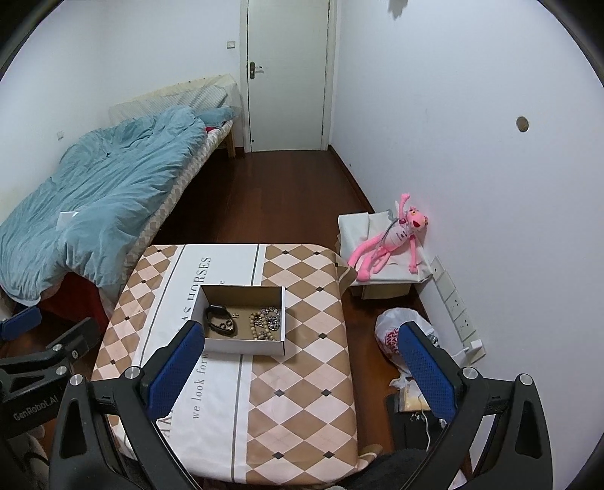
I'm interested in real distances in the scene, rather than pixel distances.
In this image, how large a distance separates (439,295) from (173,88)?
2711mm

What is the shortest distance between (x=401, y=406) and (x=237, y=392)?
623 millimetres

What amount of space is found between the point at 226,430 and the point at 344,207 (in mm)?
1535

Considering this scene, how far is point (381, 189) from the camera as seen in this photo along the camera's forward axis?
129.0 centimetres

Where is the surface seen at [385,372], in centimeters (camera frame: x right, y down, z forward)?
(33.8, 45.7, 79.3)

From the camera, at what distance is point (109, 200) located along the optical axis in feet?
1.823

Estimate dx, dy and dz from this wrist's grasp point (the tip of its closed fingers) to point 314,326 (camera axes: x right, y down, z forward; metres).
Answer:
(0.029, 0.109, 0.337)

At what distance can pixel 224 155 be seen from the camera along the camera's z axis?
2.340m

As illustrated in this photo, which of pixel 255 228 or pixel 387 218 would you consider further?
pixel 255 228

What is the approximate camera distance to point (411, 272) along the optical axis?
905 millimetres

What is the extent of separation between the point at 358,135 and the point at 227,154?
1481 mm

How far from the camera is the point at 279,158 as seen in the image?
227.6 cm

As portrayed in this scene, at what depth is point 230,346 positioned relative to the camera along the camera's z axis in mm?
384

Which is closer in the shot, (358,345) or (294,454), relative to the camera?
(294,454)

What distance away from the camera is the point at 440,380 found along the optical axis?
0.213 ft

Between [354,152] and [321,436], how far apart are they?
1.842m

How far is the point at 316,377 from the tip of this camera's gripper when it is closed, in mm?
321

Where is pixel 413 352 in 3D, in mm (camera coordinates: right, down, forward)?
(51, 43, 88)

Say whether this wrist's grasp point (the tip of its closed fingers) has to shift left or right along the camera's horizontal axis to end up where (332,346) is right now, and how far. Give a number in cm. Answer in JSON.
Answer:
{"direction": "right", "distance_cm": 6.4}

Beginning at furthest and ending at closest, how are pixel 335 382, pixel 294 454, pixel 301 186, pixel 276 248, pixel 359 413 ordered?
1. pixel 301 186
2. pixel 359 413
3. pixel 276 248
4. pixel 335 382
5. pixel 294 454

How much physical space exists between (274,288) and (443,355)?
1.304 ft

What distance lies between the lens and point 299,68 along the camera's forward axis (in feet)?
5.744

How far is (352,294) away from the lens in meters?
1.016

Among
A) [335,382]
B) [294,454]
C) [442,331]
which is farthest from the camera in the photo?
[442,331]

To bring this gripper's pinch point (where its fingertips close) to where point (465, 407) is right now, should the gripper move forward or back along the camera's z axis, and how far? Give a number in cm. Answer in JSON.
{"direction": "back", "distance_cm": 8.3}

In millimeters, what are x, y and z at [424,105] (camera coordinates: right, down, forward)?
(526, -636, 719)

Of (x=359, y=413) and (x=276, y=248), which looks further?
(x=359, y=413)
